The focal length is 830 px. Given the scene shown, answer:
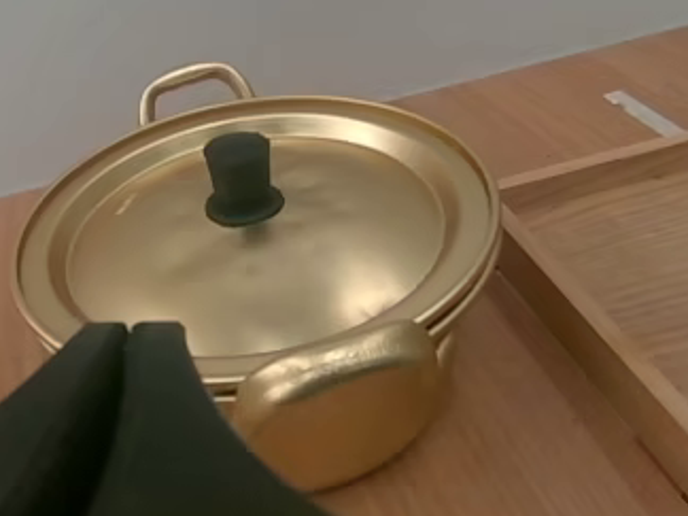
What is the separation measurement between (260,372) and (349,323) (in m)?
0.044

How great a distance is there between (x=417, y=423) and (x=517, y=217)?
0.136 m

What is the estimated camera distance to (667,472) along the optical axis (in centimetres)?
28.3

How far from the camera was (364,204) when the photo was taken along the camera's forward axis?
29.1cm

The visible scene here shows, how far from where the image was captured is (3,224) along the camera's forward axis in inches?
17.61

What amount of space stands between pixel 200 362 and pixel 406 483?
9.4 cm

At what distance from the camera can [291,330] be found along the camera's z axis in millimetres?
245

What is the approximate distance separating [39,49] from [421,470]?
11.97 inches

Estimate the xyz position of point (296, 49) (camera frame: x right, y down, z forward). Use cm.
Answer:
(-2.9, -12.4, 48.4)

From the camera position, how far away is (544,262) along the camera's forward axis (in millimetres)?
338

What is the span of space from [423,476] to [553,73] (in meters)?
0.321

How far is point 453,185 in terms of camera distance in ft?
0.972

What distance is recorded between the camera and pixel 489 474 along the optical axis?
28.9 cm

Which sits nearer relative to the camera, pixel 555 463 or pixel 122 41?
pixel 555 463

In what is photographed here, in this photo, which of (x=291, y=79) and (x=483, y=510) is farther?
(x=291, y=79)

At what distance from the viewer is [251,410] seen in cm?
20.9

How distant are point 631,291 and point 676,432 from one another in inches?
3.21

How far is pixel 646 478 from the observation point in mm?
284

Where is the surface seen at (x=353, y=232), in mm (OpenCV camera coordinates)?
(2, -9, 277)

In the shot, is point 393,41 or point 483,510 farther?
point 393,41

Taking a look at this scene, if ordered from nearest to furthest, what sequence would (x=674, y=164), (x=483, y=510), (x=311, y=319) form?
(x=311, y=319), (x=483, y=510), (x=674, y=164)

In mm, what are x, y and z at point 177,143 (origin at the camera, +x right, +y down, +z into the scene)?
(-71, -49, 342)

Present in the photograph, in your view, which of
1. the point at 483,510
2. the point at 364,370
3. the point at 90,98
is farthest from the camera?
the point at 90,98
